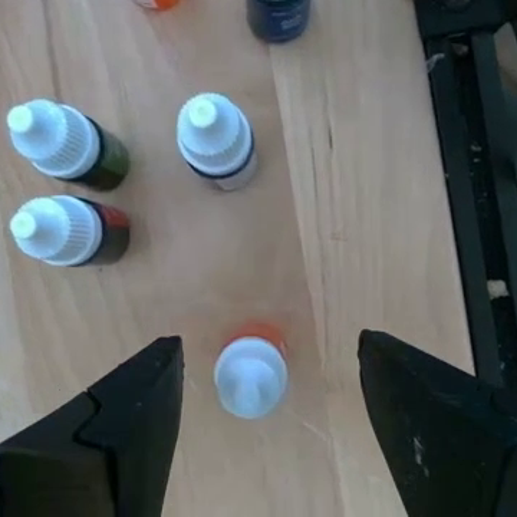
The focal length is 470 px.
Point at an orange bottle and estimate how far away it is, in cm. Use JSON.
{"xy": [250, 379], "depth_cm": 10.3}
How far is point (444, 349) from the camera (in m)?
0.139
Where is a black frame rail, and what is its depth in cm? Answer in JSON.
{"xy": [480, 216], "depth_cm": 13.8}
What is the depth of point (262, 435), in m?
0.145
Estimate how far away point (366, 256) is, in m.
0.140
